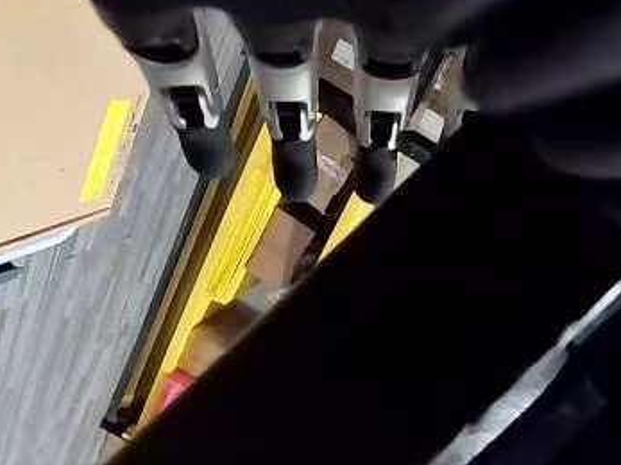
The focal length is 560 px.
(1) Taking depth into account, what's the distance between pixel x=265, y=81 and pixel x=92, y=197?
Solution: 46.2 centimeters.
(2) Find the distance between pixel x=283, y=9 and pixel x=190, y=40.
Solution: 4.4 centimeters.
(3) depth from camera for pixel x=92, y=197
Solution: 58.3 centimeters.
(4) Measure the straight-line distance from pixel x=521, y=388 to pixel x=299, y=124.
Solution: 10.9 centimeters.
